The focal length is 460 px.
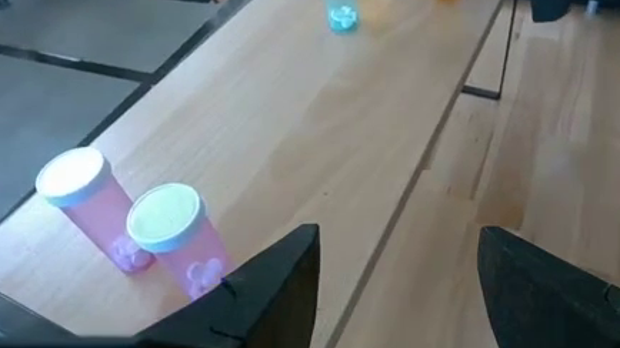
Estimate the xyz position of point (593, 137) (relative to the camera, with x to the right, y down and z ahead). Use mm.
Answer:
(274, -35, 417)

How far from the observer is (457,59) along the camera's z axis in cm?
29.6

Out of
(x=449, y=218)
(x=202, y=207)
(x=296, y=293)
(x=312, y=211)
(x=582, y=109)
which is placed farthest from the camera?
(x=582, y=109)

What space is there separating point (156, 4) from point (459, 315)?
8.819 feet

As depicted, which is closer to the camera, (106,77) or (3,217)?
(3,217)

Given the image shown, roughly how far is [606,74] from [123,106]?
1.924 meters

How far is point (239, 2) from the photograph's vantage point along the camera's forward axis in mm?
2501

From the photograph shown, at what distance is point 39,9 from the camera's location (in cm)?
278.1

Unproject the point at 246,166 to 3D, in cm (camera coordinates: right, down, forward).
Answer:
(-3.5, -0.4, 26.5)

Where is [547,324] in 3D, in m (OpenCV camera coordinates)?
(0.039, 0.025, 0.073)

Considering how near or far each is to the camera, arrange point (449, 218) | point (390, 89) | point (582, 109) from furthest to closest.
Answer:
point (582, 109) > point (449, 218) > point (390, 89)

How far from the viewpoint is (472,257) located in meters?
0.362

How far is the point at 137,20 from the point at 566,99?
250.1cm

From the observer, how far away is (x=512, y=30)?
55.4 cm

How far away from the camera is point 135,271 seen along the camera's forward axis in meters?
0.233

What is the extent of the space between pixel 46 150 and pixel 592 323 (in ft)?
7.023

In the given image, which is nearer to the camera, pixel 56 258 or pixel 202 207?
pixel 202 207

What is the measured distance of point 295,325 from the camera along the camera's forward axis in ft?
0.258

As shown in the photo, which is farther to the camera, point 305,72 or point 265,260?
point 305,72

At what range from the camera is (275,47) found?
1.121 ft

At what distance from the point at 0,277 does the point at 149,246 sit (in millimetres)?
131

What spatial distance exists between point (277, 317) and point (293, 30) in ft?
1.028

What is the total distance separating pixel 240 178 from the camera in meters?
0.260
